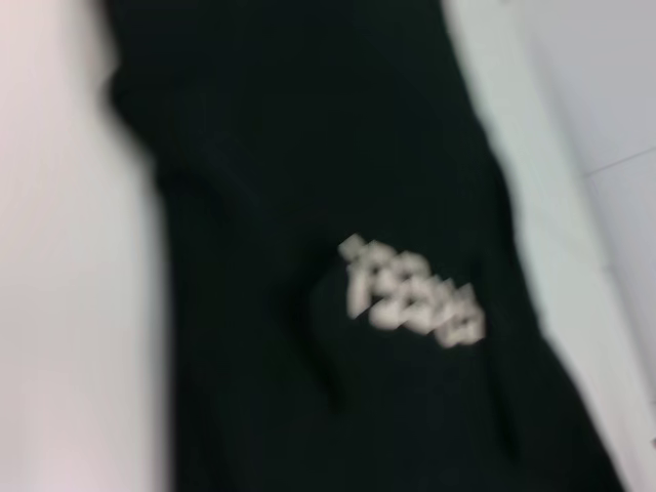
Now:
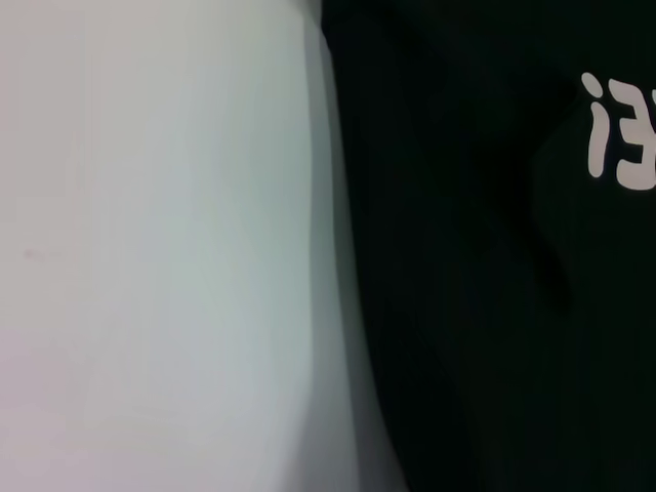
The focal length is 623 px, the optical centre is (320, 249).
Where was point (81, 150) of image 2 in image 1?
out of view
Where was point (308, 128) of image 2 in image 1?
[131, 267]
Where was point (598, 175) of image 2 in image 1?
[353, 319]
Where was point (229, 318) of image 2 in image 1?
[55, 420]
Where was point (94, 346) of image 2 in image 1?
out of view
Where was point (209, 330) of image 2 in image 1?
[37, 430]
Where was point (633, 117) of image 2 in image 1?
[378, 277]
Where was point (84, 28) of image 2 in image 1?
out of view
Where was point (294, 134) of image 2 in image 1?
[119, 271]
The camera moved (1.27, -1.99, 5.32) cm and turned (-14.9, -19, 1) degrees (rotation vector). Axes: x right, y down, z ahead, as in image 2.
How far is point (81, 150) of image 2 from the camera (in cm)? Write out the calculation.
Same point in image 1: out of view, so can't triangulate
Depth ~ 15.9 cm
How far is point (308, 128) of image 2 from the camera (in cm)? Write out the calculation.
Same point in image 1: (131, 267)
Lens distortion: small
Without the rotation = (131, 267) rotated by (14.9, 19, -1) degrees = (341, 105)
Shift in x = 341 - 308 = 33 px
Pixels from centre = 341 - 320 = 21 px
Depth = (focal length * move right - pixels from centre * move ahead) / shift = (623 * 1.27 - 21 * 5.32) / 33 = (791.21 - 111.72) / 33 = 679.49 / 33 = 20.6 cm
